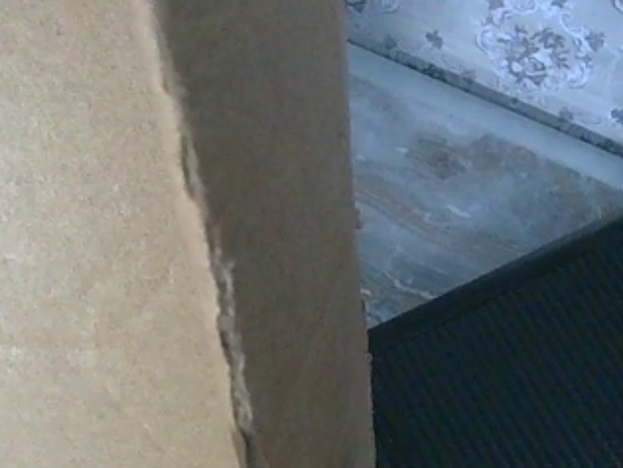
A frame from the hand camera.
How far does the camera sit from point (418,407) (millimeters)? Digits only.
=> 309
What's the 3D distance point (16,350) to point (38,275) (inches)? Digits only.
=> 0.7
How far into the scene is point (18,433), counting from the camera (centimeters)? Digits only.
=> 14.6
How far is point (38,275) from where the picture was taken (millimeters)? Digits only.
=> 127
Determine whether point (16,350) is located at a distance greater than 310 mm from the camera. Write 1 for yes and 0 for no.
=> 0
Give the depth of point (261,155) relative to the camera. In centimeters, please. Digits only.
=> 6.5
